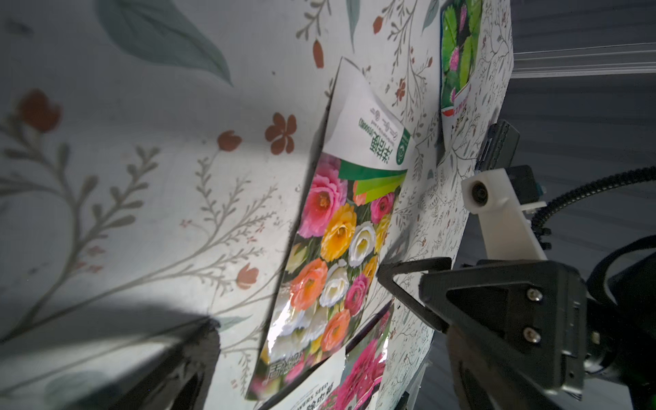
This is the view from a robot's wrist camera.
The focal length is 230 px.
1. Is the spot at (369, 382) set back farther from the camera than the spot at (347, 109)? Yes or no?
Yes.
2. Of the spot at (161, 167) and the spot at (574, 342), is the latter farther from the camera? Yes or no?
Yes.
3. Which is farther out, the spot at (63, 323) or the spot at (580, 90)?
spot at (580, 90)
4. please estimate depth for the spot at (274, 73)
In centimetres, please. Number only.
8.7
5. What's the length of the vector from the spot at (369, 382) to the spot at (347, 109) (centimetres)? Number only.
29.3
